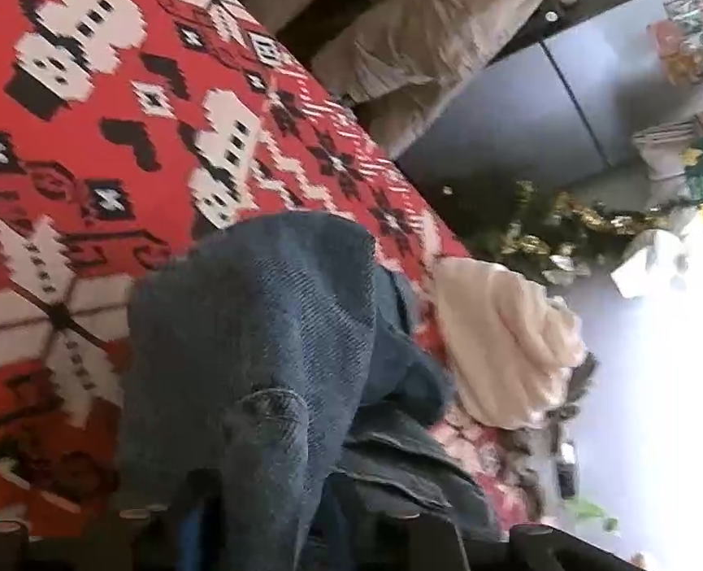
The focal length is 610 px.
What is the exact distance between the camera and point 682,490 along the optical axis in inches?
45.46

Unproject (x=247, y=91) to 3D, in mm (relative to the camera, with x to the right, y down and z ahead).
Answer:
(-75, -148, 439)

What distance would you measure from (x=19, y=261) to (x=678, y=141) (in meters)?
1.670

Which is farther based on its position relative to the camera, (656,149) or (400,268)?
(656,149)

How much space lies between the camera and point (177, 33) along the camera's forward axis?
391 millimetres

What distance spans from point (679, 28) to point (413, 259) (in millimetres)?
1390

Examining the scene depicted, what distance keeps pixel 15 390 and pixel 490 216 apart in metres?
1.665

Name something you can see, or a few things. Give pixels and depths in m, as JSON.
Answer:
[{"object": "cream knit garment", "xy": [512, 343], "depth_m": 0.530}]

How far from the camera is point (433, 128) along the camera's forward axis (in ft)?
5.830

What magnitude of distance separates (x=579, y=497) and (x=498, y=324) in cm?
101.0

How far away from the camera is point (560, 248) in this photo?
5.477 ft

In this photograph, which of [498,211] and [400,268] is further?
[498,211]

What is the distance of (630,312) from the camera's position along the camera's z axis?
1.532 m

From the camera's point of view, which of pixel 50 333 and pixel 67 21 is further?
pixel 67 21

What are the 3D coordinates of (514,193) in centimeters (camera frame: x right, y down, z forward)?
(48.4, -27.5, 174.6)

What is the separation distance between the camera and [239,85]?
1.415 ft

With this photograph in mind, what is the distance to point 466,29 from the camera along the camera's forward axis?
1018 millimetres

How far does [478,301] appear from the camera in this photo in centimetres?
55.1
